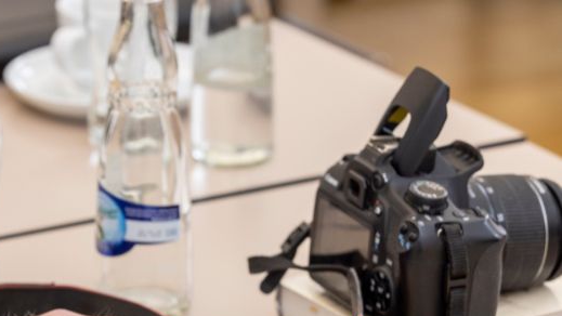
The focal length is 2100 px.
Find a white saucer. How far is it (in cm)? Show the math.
Position in the image: (66, 92)
Edge pixels: (3, 81), (192, 79)
Size in pixels = sqrt((192 - 3)^2 + (81 - 79)^2) = 189 px
Actual size: about 15.0 cm
Distance = focal length * actual size / size in pixels = 2100 * 15.0 / 189 = 166.7 cm
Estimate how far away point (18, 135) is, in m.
1.624
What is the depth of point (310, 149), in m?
1.565
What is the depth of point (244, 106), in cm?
155.0
